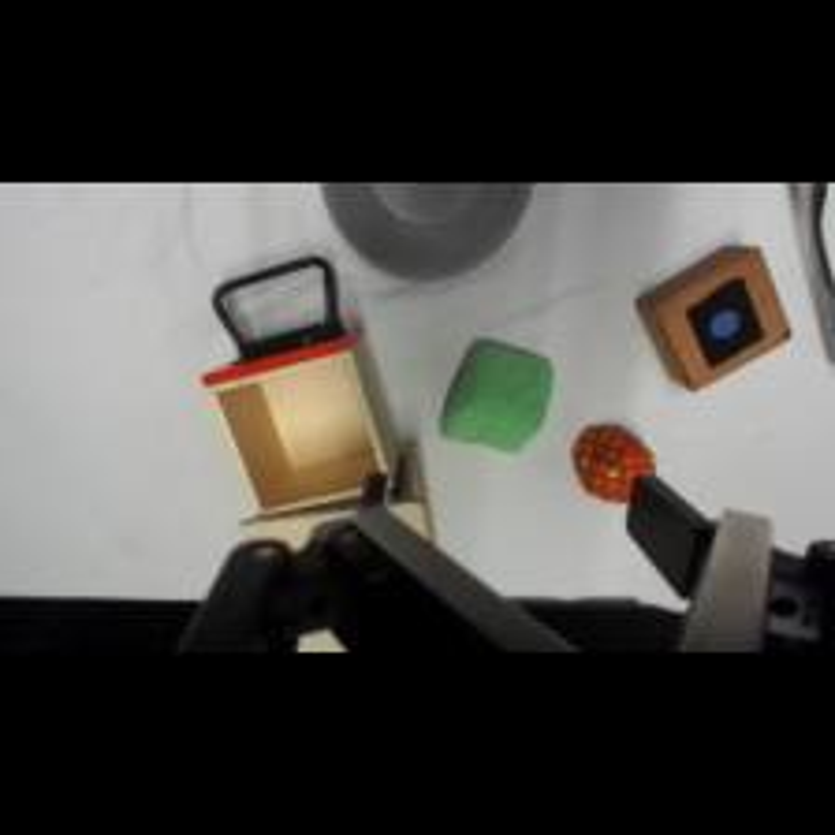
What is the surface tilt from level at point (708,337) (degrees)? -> 0
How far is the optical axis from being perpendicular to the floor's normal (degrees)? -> 69
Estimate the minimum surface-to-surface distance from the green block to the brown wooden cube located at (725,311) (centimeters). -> 8.5
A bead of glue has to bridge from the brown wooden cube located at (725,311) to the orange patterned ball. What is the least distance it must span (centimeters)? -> 6.0
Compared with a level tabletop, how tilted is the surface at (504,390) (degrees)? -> 33
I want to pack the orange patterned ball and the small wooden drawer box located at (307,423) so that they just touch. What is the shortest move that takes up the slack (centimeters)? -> 17.3
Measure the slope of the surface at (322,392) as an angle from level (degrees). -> 0
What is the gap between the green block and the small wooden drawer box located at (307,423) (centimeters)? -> 4.2
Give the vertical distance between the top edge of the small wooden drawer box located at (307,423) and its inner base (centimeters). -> 7.9
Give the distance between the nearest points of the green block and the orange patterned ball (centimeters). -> 5.9
